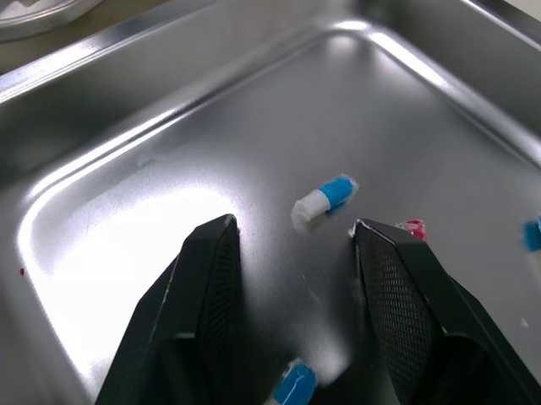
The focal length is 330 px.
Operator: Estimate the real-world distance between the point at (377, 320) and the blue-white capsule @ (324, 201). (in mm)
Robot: 38 mm
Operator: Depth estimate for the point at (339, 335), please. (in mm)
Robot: 92 mm
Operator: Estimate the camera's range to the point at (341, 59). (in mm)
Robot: 138 mm
